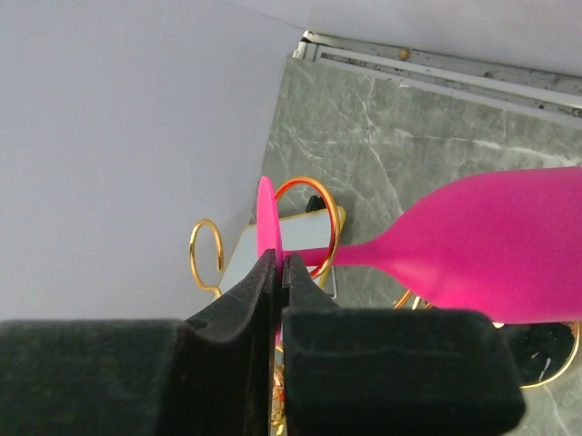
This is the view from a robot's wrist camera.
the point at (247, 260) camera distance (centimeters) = 66
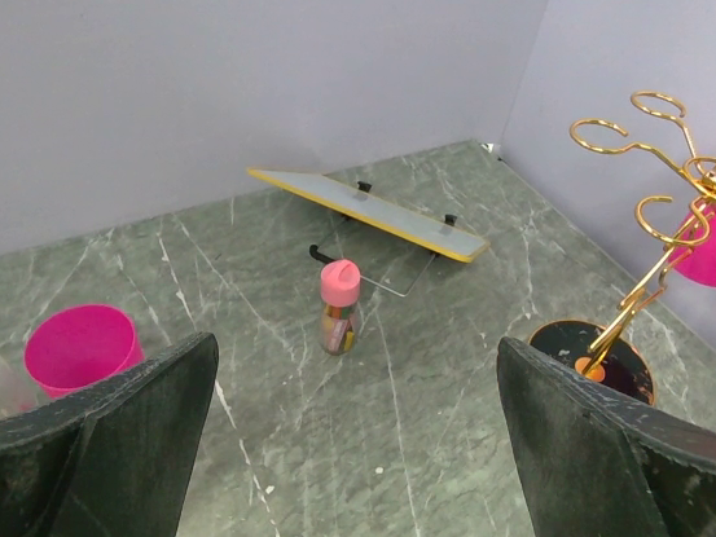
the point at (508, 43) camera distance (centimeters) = 83
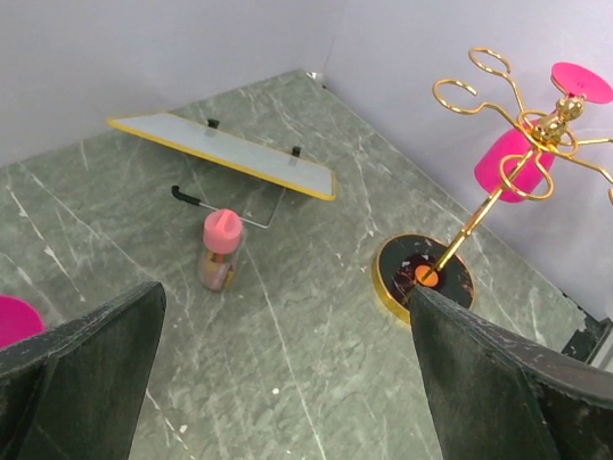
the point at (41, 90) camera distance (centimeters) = 57
